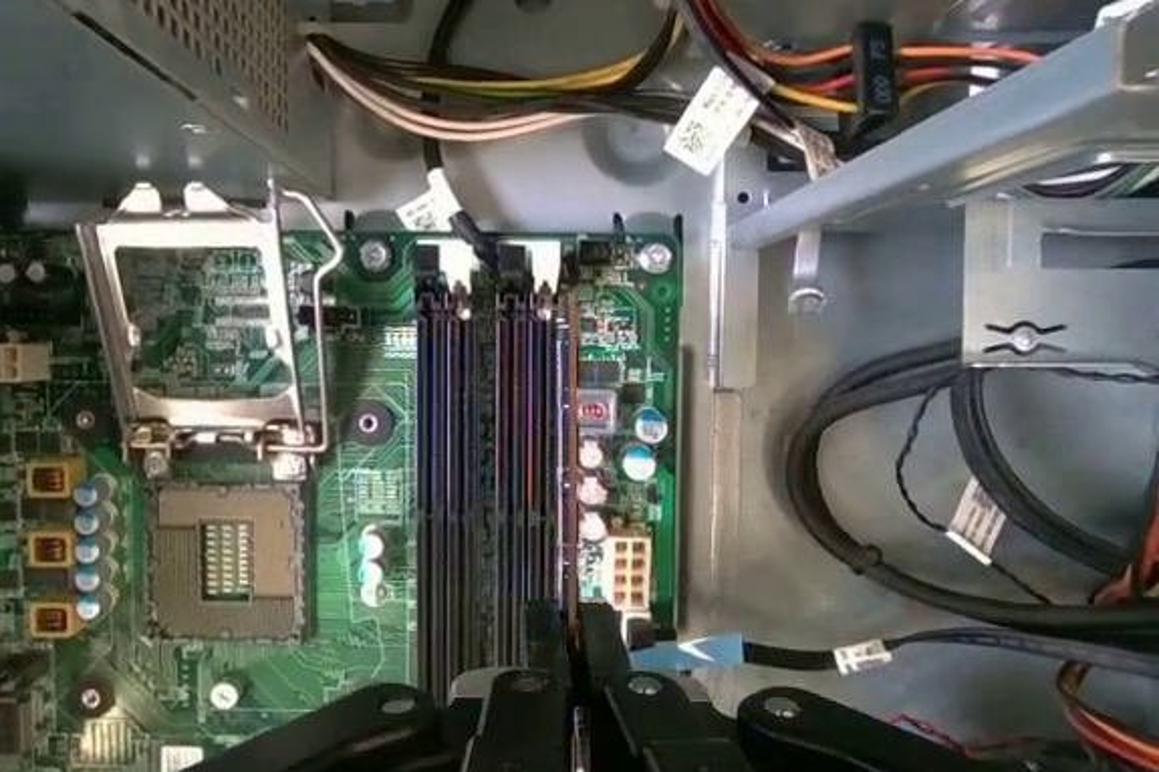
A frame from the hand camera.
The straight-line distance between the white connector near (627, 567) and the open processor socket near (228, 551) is 104mm.
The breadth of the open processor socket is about 39mm.
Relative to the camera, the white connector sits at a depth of 199mm.
